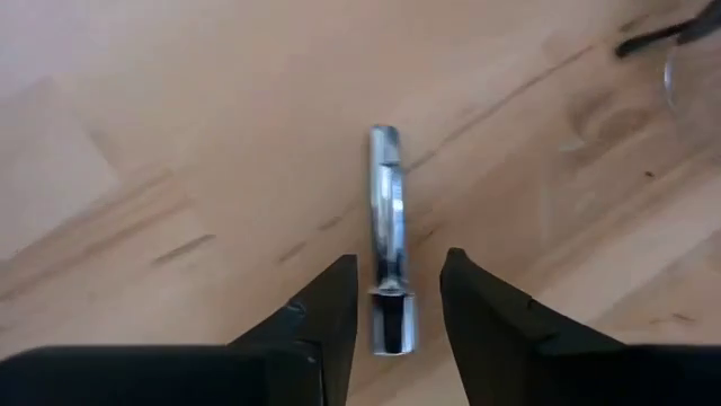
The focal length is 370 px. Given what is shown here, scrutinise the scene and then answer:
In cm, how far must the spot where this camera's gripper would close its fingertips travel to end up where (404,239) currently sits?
1.2

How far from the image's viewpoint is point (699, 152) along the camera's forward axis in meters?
0.120

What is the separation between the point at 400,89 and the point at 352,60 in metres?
0.019

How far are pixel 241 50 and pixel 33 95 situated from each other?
0.236 feet

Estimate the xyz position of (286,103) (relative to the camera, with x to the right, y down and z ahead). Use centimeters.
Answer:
(-2.6, -3.4, 12.1)

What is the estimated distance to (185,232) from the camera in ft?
0.399

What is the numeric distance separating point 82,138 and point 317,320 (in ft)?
0.367

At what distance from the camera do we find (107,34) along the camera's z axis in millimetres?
121

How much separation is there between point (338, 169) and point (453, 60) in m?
0.053

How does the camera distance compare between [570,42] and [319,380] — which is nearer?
[319,380]

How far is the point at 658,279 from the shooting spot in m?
0.120

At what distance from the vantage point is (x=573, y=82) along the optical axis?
0.395 ft

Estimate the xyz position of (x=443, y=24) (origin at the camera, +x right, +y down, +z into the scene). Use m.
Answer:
(0.027, -0.061, 0.121)

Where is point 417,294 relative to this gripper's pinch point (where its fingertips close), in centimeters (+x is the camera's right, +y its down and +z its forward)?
(0.8, 1.0, 1.2)

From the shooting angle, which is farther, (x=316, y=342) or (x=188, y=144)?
(x=188, y=144)

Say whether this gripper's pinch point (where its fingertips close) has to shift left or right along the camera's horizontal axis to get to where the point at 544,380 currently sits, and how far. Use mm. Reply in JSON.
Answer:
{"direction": "right", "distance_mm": 18}

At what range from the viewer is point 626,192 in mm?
120

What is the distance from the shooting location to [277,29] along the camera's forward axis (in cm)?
12.1

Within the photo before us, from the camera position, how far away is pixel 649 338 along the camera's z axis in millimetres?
120

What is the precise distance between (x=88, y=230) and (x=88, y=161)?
0.076ft

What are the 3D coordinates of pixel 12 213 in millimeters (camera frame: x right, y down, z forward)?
(-118, 2, 122)

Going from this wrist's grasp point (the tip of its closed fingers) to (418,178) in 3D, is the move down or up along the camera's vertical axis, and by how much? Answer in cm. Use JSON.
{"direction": "up", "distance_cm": 2.8}

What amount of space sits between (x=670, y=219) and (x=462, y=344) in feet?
0.295

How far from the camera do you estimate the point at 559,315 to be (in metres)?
0.068

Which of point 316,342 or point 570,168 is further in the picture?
point 570,168
